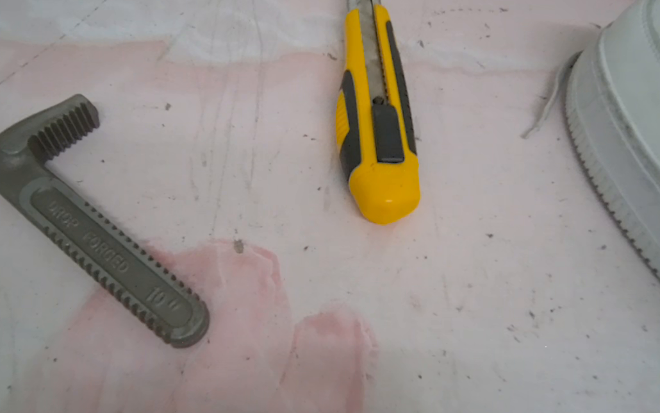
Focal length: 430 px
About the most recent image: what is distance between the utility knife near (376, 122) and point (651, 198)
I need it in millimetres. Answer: 119
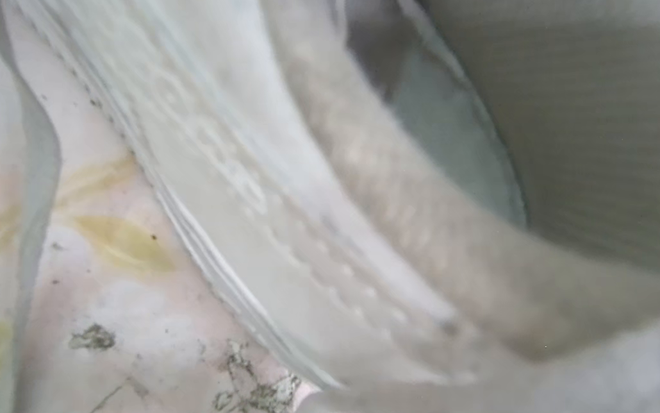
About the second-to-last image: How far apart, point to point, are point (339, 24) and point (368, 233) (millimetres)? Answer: 144
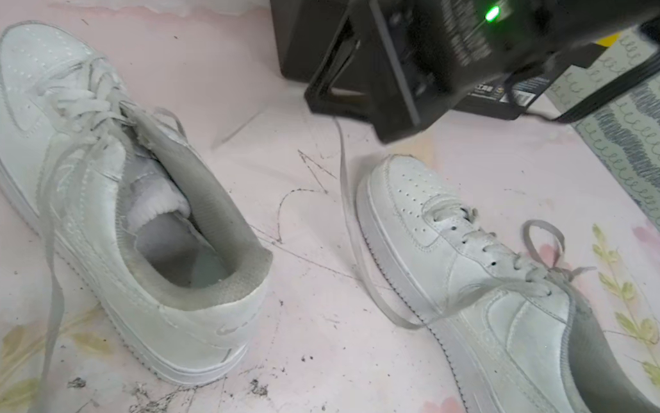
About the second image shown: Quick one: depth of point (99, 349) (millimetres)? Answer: 105
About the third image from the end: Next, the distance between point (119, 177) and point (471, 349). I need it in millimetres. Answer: 160
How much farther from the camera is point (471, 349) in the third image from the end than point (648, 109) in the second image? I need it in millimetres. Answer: 91
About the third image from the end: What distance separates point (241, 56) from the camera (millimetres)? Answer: 243
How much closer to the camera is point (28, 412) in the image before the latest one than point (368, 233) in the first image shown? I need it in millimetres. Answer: 87
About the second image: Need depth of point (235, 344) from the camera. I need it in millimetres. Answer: 117
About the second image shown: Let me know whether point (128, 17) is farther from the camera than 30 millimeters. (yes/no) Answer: yes
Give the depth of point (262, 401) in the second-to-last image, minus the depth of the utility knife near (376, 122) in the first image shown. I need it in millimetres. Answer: -78
